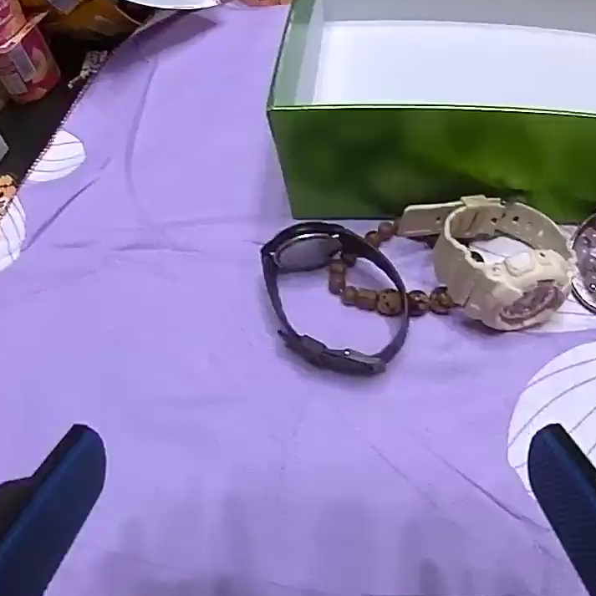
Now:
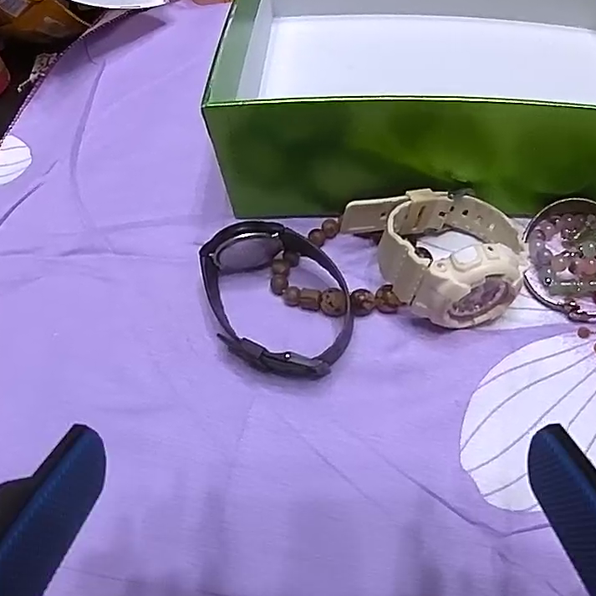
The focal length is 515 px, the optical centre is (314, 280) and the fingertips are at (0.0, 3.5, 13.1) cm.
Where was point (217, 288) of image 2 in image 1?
[276, 286]
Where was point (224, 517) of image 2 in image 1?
[277, 508]
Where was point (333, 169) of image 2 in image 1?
[390, 173]
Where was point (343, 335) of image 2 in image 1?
[400, 334]
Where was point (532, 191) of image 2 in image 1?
[579, 200]
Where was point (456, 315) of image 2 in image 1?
[507, 318]
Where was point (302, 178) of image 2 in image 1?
[359, 181]
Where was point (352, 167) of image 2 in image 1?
[407, 172]
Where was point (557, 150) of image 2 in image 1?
out of view
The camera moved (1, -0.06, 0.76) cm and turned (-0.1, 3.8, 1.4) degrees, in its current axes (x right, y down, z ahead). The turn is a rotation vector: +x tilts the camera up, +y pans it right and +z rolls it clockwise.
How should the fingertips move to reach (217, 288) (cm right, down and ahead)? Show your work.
Same point in image 1: (276, 286)
Lens distortion: small
Without the rotation = (276, 286) rotated by (0.1, -3.8, -1.4) degrees = (242, 286)
Parallax in x = 242 - 217 = 25 px
Pixels from centre = 242 - 314 = -72 px
Depth = (focal length × move right - pixels from centre × move ahead) / parallax = (515 × 1 - (-72) × 0.76) / 25 = (515 - (-54.72)) / 25 = 569.72 / 25 = 22.8 cm
Right of the camera = (x - centre x) × depth / focal length = (217 - 314) × 22.8 / 515 = -4.3 cm
Down from the camera = (y - centre y) × depth / focal length = (288 - 280) × 22.8 / 515 = 0.4 cm
From the fingertips = (right, down, depth) - fingertips = (-4.3, 0.4, 22.8) - (0.0, 3.5, 13.1) = (-4.3, -3.1, 9.7) cm
If I closed now, would that point be between the fingertips? no
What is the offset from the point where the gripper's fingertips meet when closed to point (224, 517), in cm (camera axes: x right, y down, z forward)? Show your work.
Same point in image 1: (277, 508)
Lens distortion: too large to triangulate
Estimated depth ≈ 18.0 cm
Right of the camera ≈ -3.4 cm
Down from the camera ≈ 9.1 cm
From the fingertips = (right, down, depth) - fingertips = (-3.4, 9.1, 18.0) - (0.0, 3.5, 13.1) = (-3.4, 5.6, 4.9) cm
If I closed now, would that point be between the fingertips? no
